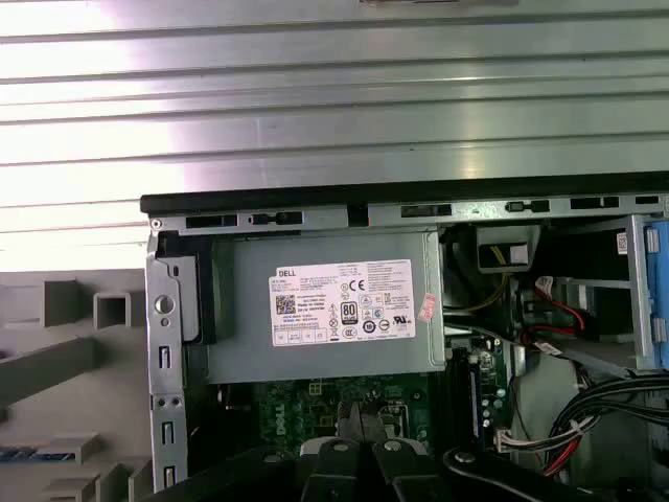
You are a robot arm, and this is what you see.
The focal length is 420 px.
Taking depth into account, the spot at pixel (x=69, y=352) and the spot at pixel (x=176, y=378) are 19.1 cm apart.
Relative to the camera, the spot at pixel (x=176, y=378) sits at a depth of 20.9 cm.
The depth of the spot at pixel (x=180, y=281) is 21.1 cm.
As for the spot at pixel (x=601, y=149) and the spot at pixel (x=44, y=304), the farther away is the spot at pixel (x=601, y=149).
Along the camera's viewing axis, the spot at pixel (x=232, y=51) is 38.4 cm out.
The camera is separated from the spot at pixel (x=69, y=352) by 33.9 cm.
